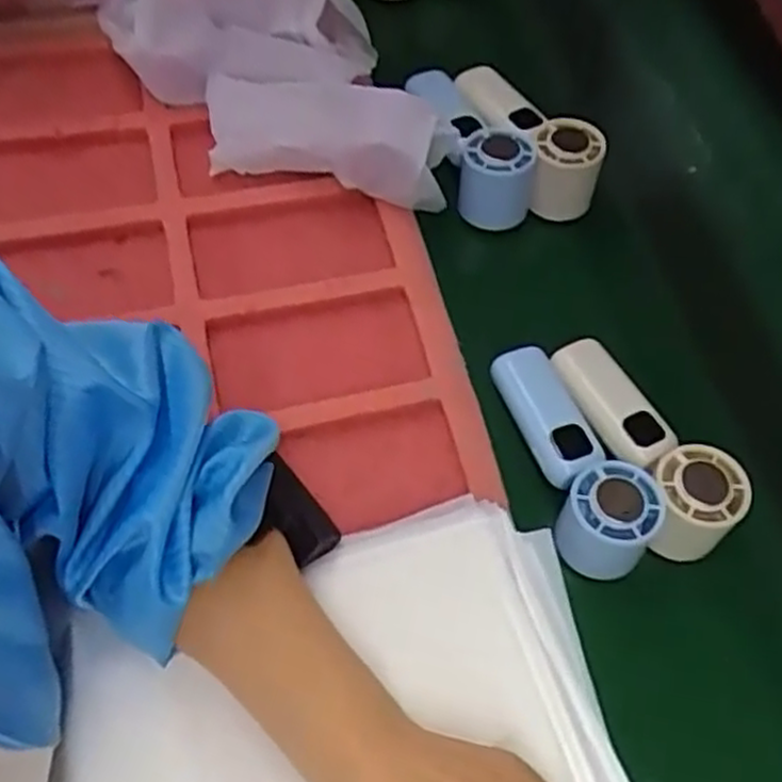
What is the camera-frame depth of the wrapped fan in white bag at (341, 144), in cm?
56.7
